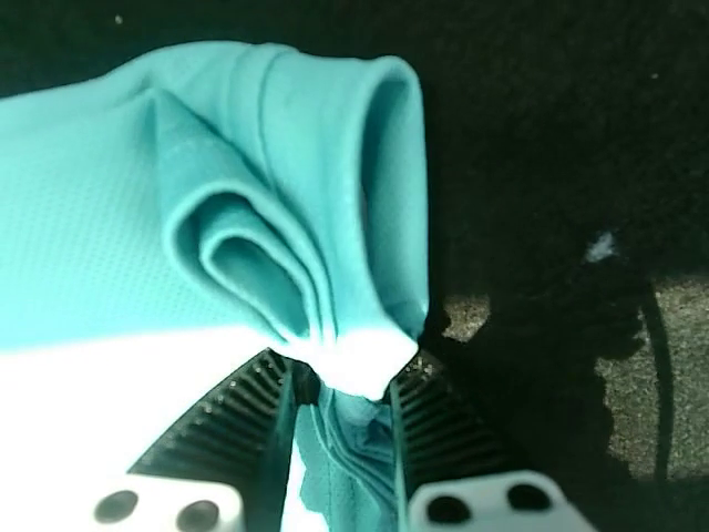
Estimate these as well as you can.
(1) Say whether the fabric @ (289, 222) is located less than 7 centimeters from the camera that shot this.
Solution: No
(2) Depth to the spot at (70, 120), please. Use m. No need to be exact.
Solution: That's 0.10 meters.
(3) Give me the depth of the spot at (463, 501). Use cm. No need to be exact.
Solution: 8 centimeters.
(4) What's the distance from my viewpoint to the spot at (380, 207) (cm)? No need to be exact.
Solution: Its depth is about 10 centimeters.
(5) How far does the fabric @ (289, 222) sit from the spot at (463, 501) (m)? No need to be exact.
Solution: It's about 0.06 meters.
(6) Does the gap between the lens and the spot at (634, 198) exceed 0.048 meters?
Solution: Yes
